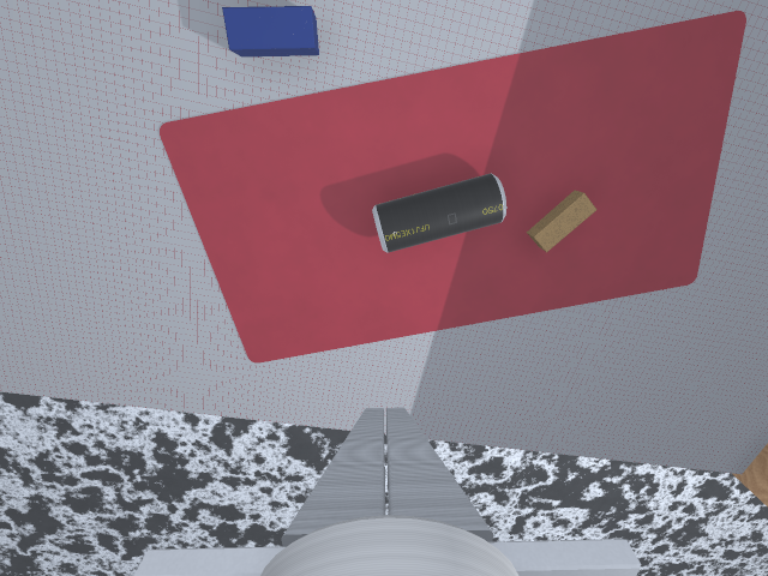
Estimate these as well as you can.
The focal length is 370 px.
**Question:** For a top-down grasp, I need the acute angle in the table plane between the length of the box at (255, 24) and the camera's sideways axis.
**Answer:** 2°

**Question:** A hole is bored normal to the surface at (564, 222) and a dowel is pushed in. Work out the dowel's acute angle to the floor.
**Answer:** 89°

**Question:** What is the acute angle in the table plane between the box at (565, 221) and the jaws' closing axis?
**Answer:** 44°

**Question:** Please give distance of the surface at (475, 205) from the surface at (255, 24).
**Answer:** 9.9 inches

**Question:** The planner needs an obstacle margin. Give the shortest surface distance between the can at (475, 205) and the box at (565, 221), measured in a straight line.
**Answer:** 1.9 inches

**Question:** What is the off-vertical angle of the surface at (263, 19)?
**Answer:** 90°

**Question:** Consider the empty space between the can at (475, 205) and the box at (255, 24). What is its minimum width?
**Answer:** 5.8 inches

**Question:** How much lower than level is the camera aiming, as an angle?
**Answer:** 66°

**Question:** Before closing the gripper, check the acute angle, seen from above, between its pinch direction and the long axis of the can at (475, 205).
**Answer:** 14°

